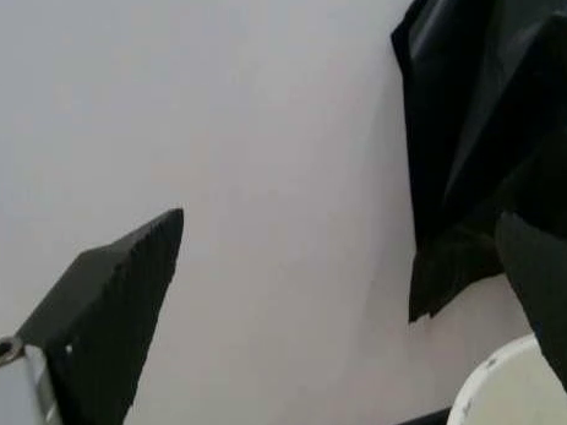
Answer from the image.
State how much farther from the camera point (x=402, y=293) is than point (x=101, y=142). 7.8 centimetres.
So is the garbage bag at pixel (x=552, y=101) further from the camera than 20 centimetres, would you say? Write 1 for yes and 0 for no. 1
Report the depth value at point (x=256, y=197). Roughly 46.9 centimetres.
